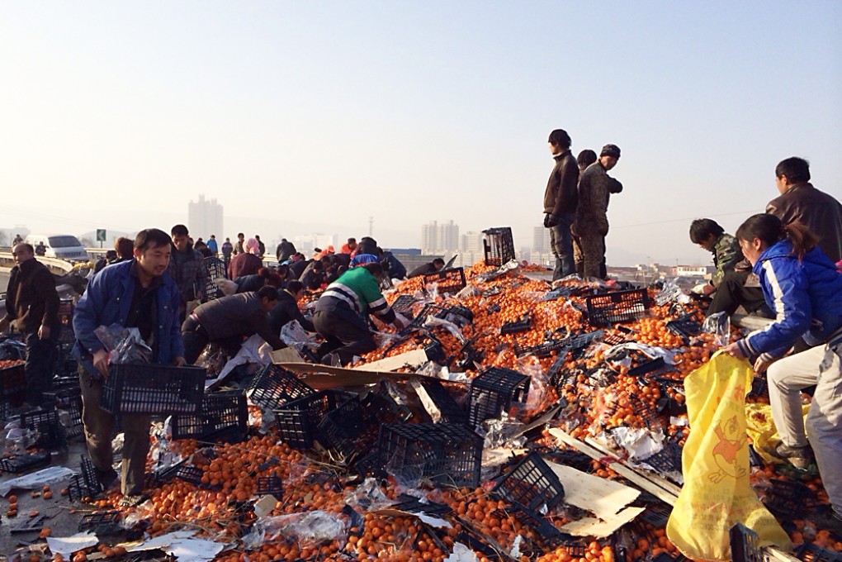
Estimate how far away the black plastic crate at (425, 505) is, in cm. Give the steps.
Endpoints: (395, 500), (449, 514)
True span ≈ 32.9 cm
Span in pixels = √((449 − 395)² + (514 − 500)²) = 56 px
Focal length ≈ 620 px
Distance from the camera = focal length × true span / span in pixels = 620 × 32.9 / 56 = 364.2 cm
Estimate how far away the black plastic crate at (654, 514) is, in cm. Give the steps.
Endpoints: (643, 511), (667, 520)
True span ≈ 14.4 cm
Span in pixels = √((667 − 643)² + (520 − 511)²) = 26 px
Distance from the camera = focal length × true span / span in pixels = 620 × 14.4 / 26 = 343.4 cm
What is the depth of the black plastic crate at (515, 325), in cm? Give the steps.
Endpoints: (500, 333), (531, 320)
True span ≈ 36.3 cm
Span in pixels = √((531 − 500)² + (333 − 320)²) = 34 px
Distance from the camera = focal length × true span / span in pixels = 620 × 36.3 / 34 = 661.9 cm
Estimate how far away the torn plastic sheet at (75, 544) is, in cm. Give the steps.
Endpoints: (48, 549), (98, 541)
True span ≈ 31.7 cm
Span in pixels = √((98 − 48)² + (549 − 541)²) = 51 px
Distance from the camera = focal length × true span / span in pixels = 620 × 31.7 / 51 = 385.4 cm
